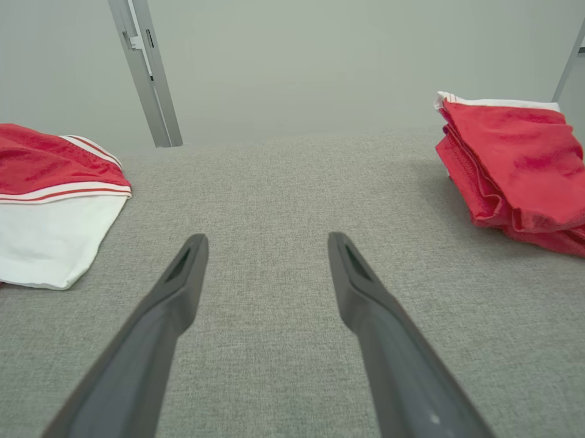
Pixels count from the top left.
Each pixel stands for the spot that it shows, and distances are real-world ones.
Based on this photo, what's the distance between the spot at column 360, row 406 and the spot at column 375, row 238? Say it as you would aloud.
five inches

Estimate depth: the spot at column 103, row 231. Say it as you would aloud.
ten inches

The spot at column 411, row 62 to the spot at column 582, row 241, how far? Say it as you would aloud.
twenty-five inches

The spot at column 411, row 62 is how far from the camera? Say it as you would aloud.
twenty-nine inches

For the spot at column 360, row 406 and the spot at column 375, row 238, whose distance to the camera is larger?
the spot at column 375, row 238

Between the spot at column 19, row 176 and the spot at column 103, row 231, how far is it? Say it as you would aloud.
four inches

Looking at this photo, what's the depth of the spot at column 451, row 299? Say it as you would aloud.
eight inches

